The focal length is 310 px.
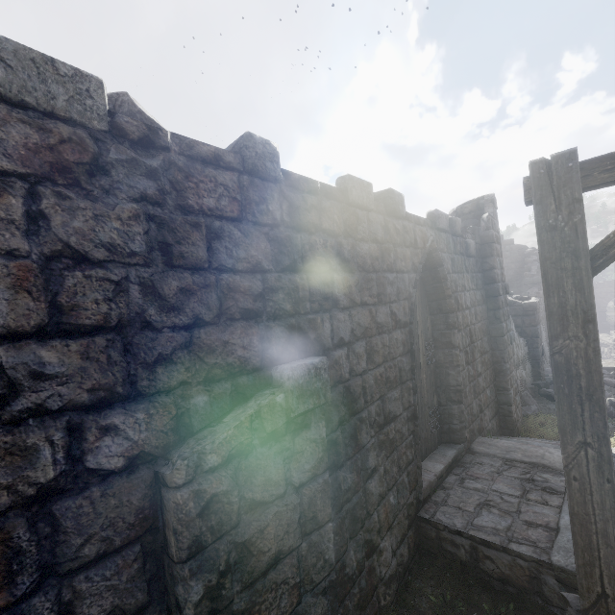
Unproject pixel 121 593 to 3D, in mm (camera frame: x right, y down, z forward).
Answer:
(-1061, 1631, 1754)

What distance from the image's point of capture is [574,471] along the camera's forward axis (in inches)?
89.7

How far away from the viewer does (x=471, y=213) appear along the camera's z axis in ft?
31.0

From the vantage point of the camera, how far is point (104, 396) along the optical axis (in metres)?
1.78

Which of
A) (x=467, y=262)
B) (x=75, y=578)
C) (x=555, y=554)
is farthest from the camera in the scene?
(x=467, y=262)

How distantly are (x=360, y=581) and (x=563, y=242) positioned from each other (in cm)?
387

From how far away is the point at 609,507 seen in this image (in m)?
2.18

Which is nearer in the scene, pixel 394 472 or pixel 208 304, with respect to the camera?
pixel 208 304

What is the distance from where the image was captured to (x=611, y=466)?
2.15 m

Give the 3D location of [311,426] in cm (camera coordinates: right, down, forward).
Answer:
(4, 100, 258)

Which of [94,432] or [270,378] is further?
[270,378]

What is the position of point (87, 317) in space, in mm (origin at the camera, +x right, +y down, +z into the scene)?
(-1250, 57, 1750)

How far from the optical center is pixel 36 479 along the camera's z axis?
5.04 ft

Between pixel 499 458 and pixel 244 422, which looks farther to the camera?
pixel 499 458

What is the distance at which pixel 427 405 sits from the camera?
19.5 feet

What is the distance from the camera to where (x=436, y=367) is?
6.35 m

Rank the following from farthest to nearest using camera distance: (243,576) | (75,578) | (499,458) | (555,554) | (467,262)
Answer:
(467,262) > (499,458) > (555,554) > (243,576) > (75,578)

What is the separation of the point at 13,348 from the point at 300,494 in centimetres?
212

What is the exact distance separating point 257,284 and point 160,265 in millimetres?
775

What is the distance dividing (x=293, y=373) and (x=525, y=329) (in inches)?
526

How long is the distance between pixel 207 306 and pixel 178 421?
815mm

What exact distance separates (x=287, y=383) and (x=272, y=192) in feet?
5.55

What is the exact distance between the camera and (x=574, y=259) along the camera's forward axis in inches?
86.9
